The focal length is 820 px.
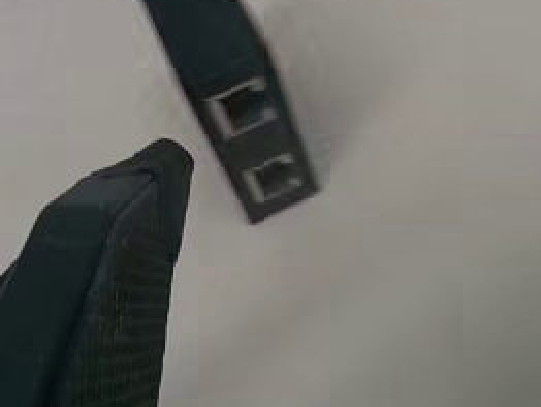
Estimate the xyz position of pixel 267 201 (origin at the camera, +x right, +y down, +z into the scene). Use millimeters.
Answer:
(-1, -1, 181)

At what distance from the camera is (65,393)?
0.211 feet

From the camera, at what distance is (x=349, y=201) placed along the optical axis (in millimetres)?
180

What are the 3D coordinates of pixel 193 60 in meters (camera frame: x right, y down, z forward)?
(-0.015, -0.028, 0.157)

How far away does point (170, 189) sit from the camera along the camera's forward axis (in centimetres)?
9.4

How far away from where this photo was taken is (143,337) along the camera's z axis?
8.3cm

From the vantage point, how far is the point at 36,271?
0.236 feet

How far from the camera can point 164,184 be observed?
0.090 metres

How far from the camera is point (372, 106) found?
7.68 inches

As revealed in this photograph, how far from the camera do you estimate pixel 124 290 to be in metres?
0.077

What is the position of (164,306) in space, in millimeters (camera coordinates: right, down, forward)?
(-12, 11, 93)

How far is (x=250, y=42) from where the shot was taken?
0.157m
